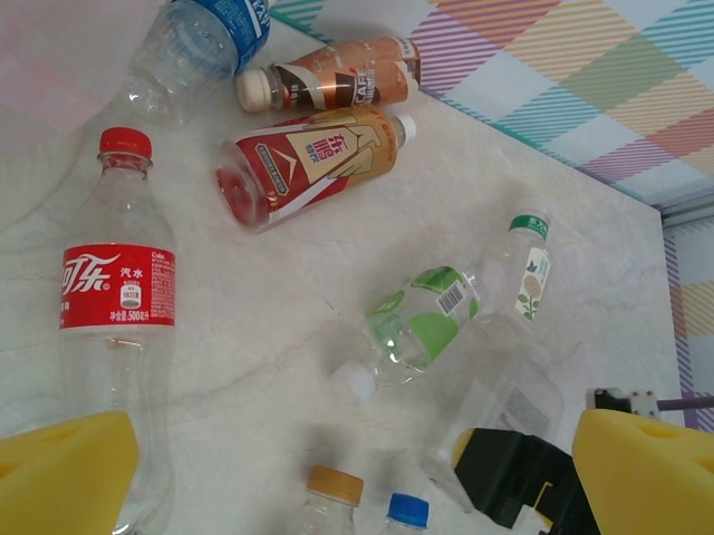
Find the real distance, not the image one, between the surface at (81, 505) and the green-capped bottle @ (524, 262).
A) 65.7 cm
B) 41.5 cm
B
Camera-to-red-label cola bottle @ (117, 312) range?
A) 16.8 cm
B) 8.5 cm
C) 12.0 cm
D) 23.7 cm
D
Which is farther out, the surface at (219, 441) or the green-capped bottle @ (524, 262)?
A) the surface at (219, 441)
B) the green-capped bottle @ (524, 262)
B
